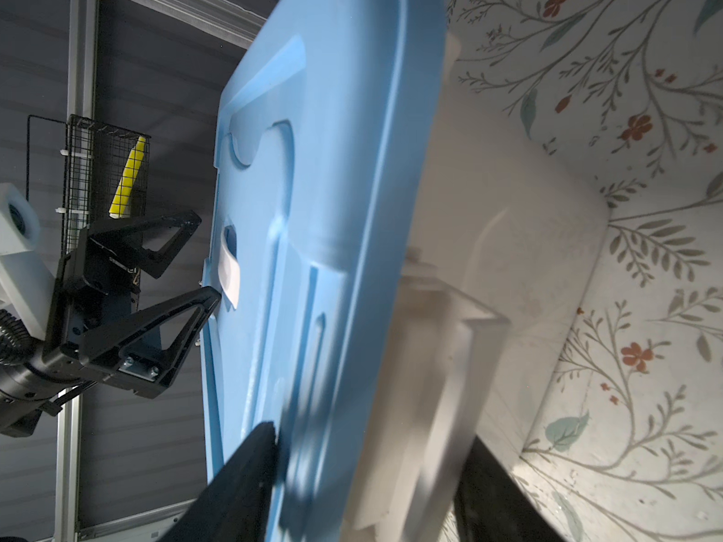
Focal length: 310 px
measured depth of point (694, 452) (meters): 0.139
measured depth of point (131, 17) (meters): 0.522
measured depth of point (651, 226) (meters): 0.154
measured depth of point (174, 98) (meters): 0.575
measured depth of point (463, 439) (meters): 0.076
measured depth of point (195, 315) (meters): 0.227
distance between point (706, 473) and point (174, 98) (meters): 0.775
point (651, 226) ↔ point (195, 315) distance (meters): 0.284
